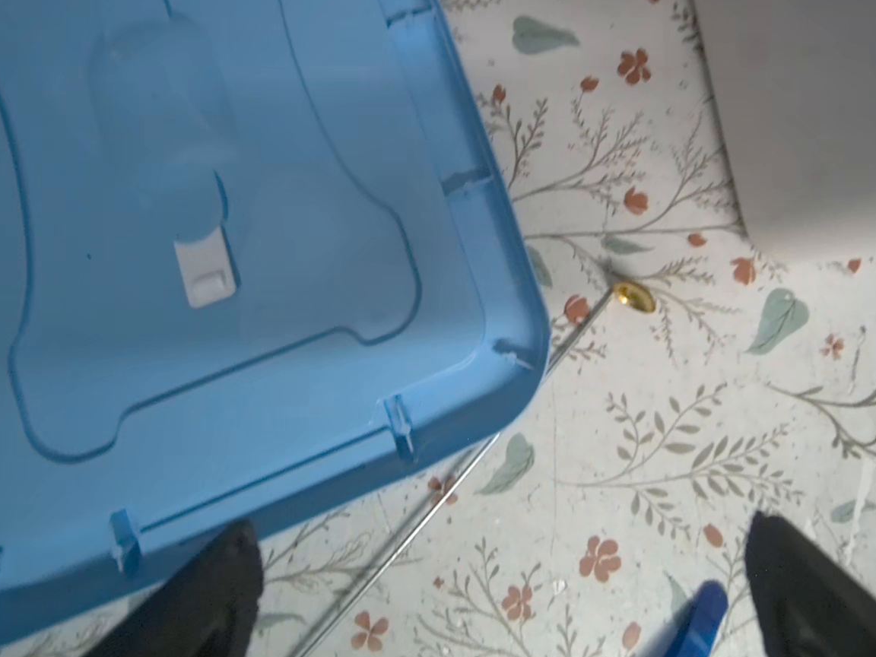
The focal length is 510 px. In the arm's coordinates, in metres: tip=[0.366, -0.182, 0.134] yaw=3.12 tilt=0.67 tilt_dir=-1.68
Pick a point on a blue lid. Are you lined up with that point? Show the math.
Blue lid: pixel (172, 265)
Going straight down, the gripper lands at: (480, 452)
Gap right in the image ≈ -0.125 m
Gap up in the image ≈ 0.069 m
Image right, in the arm's axes = (cos(yaw), sin(yaw)) = (cos(3.12), sin(3.12)) = (-1.000, 0.022)
Image up, in the arm's axes = (-sin(yaw), cos(yaw)) = (-0.022, -1.000)
Move = gap right × image right + gap up × image up = -0.125 × (-1.000, 0.022) + 0.069 × (-0.022, -1.000) = (0.123, -0.072) m
Goal = tip + move = (0.366, -0.182) + (0.123, -0.072) = (0.489, -0.254) m
Length of the move = √(0.123² + (-0.072)²) = 0.143 m
Lined up (within 0.02 m)? 0.143 ≥ 0.02, so no
